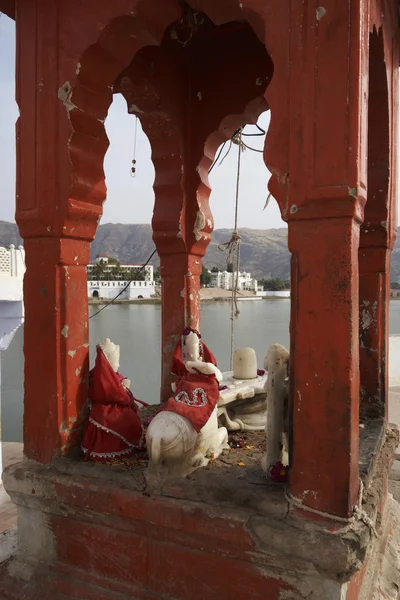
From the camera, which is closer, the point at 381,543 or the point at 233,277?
the point at 381,543

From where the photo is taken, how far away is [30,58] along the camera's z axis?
3340 millimetres

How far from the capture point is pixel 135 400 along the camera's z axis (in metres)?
3.88

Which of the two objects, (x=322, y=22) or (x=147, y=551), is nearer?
(x=322, y=22)

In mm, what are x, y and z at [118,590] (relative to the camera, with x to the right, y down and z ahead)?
(-526, 1875, 3062)

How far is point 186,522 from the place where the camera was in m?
2.76

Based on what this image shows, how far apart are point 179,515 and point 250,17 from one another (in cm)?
295

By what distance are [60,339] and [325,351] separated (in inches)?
71.2

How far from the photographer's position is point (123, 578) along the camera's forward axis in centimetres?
306

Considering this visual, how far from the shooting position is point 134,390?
58.1 feet

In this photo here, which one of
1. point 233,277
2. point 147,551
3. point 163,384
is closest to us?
point 147,551

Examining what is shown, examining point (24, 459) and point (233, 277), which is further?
point (233, 277)

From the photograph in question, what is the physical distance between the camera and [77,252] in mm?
3361

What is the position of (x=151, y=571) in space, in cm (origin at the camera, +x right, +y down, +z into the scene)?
(-30, 170, 297)

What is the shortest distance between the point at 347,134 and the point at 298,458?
1734mm

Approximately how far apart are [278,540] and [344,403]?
2.67ft

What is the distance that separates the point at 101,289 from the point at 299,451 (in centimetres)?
5537

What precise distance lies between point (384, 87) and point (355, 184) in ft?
5.97

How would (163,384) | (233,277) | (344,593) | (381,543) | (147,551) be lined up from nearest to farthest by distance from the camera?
(344,593) < (147,551) < (381,543) < (163,384) < (233,277)

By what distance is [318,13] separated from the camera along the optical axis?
2521 millimetres

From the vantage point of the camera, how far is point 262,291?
233 ft

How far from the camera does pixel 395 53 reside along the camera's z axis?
13.1 feet

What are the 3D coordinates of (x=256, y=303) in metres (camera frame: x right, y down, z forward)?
(7.34, 0.45, 61.62)
